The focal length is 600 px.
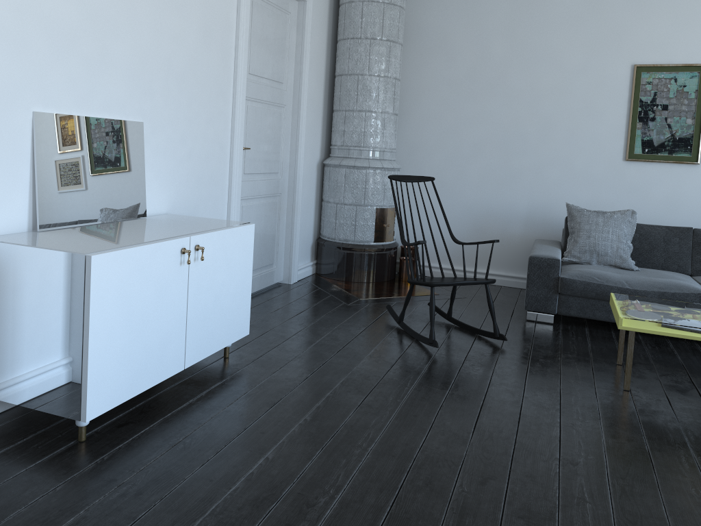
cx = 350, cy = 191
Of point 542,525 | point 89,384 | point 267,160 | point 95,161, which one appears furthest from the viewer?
point 267,160

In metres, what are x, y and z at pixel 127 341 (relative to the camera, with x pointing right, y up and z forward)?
(-0.87, -0.59, 2.36)

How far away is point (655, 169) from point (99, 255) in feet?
15.0

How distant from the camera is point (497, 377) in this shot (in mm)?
3223

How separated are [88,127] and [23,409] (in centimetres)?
125

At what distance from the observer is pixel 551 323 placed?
14.2 feet

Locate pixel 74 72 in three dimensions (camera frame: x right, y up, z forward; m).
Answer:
(-1.24, 0.54, 2.72)

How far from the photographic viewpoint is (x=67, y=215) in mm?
2684

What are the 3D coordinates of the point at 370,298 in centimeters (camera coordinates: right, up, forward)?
(16, -85, 476)

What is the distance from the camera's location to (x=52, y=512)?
1845mm

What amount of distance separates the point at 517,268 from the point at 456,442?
326 centimetres

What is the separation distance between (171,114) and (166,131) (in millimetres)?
102

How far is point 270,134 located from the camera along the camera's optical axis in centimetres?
468

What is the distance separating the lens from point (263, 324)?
3.91 metres

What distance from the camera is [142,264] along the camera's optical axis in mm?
2401

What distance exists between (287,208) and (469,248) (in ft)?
5.88

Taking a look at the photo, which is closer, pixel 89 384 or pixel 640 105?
pixel 89 384

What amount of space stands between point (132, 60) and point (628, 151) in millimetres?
4072

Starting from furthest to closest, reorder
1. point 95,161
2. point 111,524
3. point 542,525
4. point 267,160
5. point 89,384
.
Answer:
point 267,160, point 95,161, point 89,384, point 542,525, point 111,524

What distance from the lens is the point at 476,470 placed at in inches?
88.5

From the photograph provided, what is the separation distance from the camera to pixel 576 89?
5.28m

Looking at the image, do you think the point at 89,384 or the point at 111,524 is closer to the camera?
the point at 111,524

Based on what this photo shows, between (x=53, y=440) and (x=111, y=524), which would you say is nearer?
(x=111, y=524)
